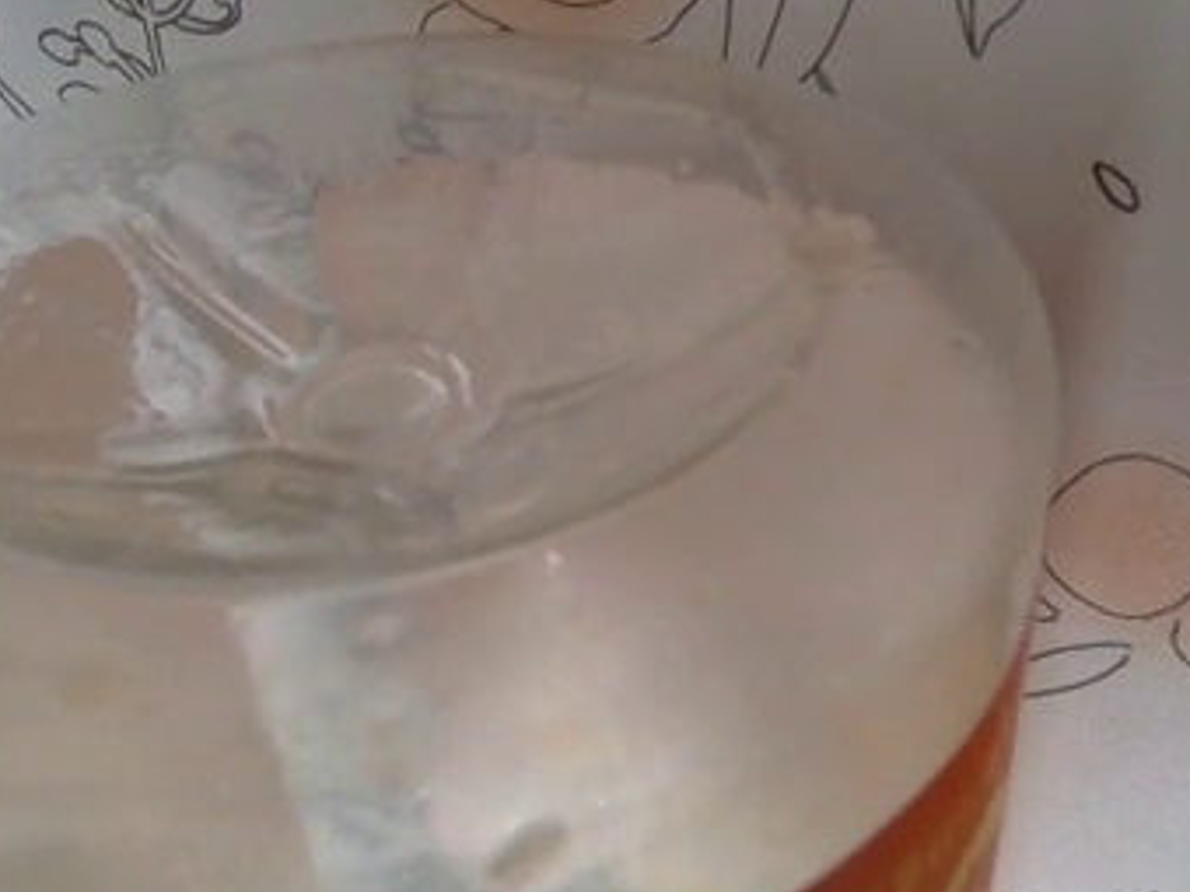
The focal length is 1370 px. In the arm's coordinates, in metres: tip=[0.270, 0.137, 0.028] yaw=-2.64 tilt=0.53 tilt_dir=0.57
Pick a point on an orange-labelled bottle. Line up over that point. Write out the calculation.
Orange-labelled bottle: at (344, 578)
Going straight down, the gripper lands at: (753, 676)
Gap right in the picture ≈ -0.013 m
Gap up in the picture ≈ 0.023 m
Picture right, in the arm's axes = (cos(yaw), sin(yaw)) = (cos(-2.64), sin(-2.64)) = (-0.877, -0.481)
Picture up, in the arm's axes = (-sin(yaw), cos(yaw)) = (0.481, -0.877)
Move = gap right × picture right + gap up × picture up = -0.013 × (-0.877, -0.481) + 0.023 × (0.481, -0.877) = (0.022, -0.014) m
New position = tip + move = (0.270, 0.137) + (0.022, -0.014) = (0.292, 0.123) m
Length of the move = √(0.022² + (-0.014)²) = 0.026 m
Lined up to begin with (within 0.02 m)? 0.026 ≥ 0.02, so no
